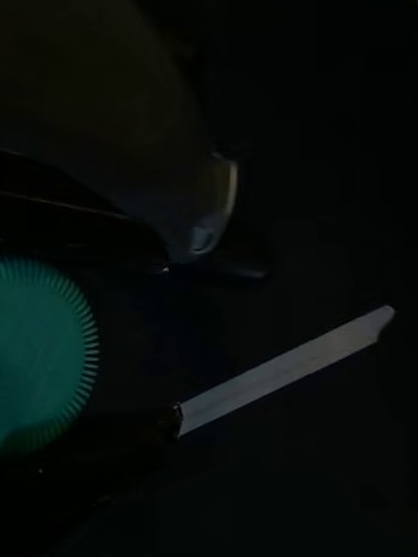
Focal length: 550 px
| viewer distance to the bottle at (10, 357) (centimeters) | 7.3 |
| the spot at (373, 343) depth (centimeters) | 58.4 |
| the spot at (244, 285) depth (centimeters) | 60.7 |
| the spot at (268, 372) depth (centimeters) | 59.5 |
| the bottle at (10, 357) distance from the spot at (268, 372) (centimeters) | 53.8 |
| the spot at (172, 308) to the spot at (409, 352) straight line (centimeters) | 26.3 |
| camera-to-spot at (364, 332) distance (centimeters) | 58.6 |
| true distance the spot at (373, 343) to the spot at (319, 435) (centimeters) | 11.5 |
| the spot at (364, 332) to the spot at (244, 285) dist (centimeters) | 14.1 |
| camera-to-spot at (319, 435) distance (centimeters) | 58.3 |
